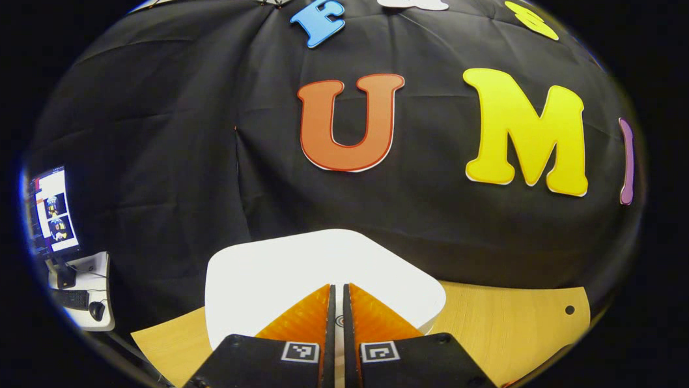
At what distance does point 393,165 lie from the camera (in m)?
0.47

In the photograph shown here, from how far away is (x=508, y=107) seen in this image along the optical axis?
0.30 metres

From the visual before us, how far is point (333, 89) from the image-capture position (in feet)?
1.68

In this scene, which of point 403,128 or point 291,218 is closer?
point 403,128

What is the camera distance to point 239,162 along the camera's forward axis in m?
0.70

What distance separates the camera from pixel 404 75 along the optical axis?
0.41 m

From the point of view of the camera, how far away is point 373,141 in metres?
0.48

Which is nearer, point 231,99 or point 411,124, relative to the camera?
point 411,124

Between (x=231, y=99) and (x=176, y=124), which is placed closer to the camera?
(x=176, y=124)

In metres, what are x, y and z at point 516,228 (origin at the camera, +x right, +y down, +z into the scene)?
(0.395, 0.083, 0.351)

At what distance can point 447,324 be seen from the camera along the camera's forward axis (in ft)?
1.10

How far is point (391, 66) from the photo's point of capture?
0.43 meters

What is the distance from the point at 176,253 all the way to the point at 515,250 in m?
1.09

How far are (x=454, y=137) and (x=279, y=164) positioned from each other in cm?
51.0

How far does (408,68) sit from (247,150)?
1.964 ft

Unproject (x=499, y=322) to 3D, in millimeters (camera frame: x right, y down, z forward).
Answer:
(359, 328, 285)

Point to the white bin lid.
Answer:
(318, 274)

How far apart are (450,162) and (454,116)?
11.6cm
